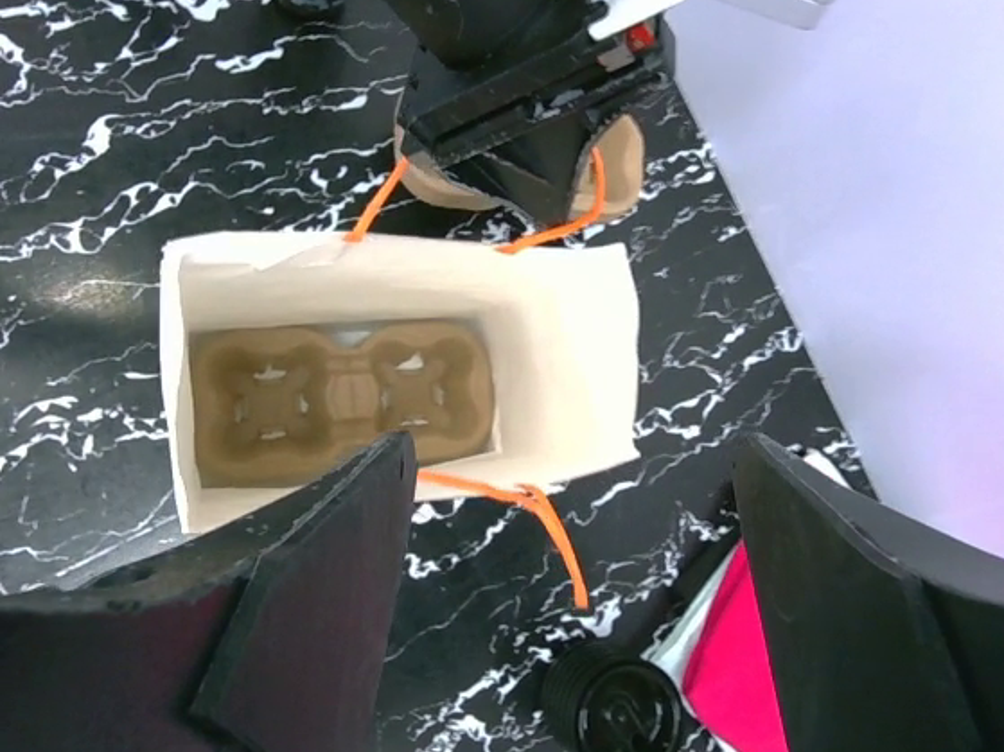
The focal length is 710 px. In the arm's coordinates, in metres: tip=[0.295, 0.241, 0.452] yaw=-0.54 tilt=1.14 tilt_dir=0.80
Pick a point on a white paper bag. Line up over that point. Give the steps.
White paper bag: pixel (552, 311)
Going straight down, the gripper lands at: (321, 489)
Gap right in the image ~ 0.097 m
Gap up in the image ~ 0.099 m
Image right, in the arm's axes = (cos(yaw), sin(yaw)) = (cos(-0.54), sin(-0.54)) = (0.858, -0.514)
Image up, in the arm's axes = (-sin(yaw), cos(yaw)) = (0.514, 0.858)
Move = gap right * image right + gap up * image up = 0.097 * (0.858, -0.514) + 0.099 * (0.514, 0.858) = (0.134, 0.035) m
New position = tip + move = (0.295, 0.241) + (0.134, 0.035) = (0.429, 0.276) m
Distance to move = sqrt(0.134**2 + 0.035**2) = 0.138 m
Lined up to begin with (within 0.02 m)? 0.138 >= 0.02, so no
